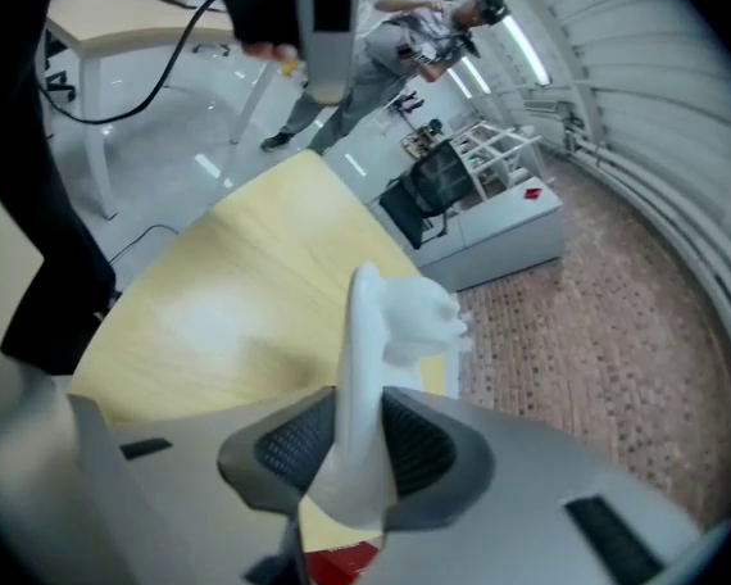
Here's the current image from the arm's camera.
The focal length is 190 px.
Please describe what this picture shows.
A wide-angle view from a gripper shows its two jaws holding an object over a wooden-topped table, with a person standing in the background of a room with a curved wall and a brick-patterned floor.
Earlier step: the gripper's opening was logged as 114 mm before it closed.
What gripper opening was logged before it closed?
The logged gripper opening was 114 mm.
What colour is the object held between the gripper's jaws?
White
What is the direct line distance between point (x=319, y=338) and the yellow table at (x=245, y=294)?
That's roughly 107 millimeters.
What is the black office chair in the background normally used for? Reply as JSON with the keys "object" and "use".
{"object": "office chair", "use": "sitting on"}
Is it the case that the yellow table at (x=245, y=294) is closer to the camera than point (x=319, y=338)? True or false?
True.
